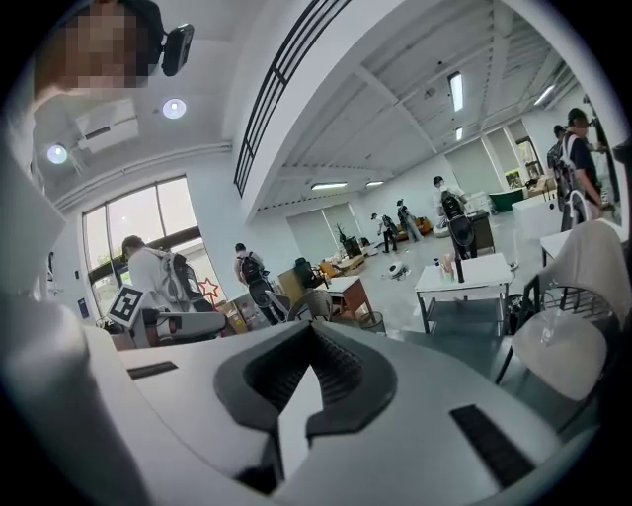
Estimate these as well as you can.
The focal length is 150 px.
Q1. Distance from camera to the spot at (351,230) minus distance to the spot at (415,316): what is it (centimetres)? Format: JSON
A1. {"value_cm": 450}

Q2. Estimate the distance that separates the spot at (197,249) and the spot at (341,212). Answer in centimetres. Format: JSON
A2. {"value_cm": 522}

Q3. farther from camera: the spot at (385,159) or the spot at (249,205)? Format: JSON
A3. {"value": "spot at (385,159)"}

Q4. What depth would a depth sensor at the camera report for the spot at (266,245) (centimetres)? Format: JSON
A4. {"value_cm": 414}

Q5. Can you tell how far the spot at (341,212) is from the camera (centimetres)? Format: JSON
A5. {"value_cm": 608}

Q6. Find the depth of the spot at (197,249). Answer in centimetres. Format: JSON
A6. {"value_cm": 337}

Q7. I want to know how far the spot at (415,316) is from the spot at (249,205). Answer in centimetres. Format: JSON
A7. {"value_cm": 369}

